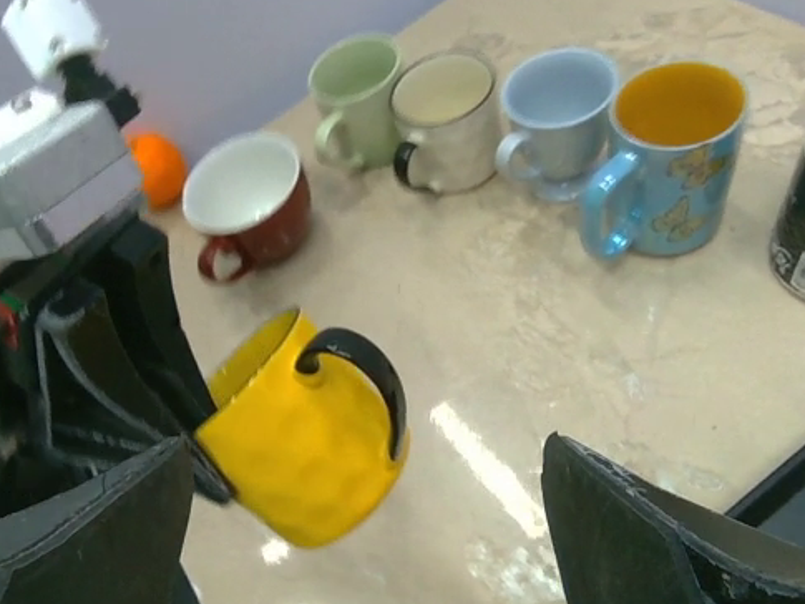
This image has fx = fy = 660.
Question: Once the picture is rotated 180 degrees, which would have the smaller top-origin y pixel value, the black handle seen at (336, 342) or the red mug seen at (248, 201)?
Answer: the black handle

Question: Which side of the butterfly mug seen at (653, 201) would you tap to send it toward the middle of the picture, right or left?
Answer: right

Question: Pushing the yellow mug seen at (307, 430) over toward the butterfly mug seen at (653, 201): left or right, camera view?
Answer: right

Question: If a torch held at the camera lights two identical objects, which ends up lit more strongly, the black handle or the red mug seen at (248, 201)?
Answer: the black handle

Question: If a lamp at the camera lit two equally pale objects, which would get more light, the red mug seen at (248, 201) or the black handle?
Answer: the black handle

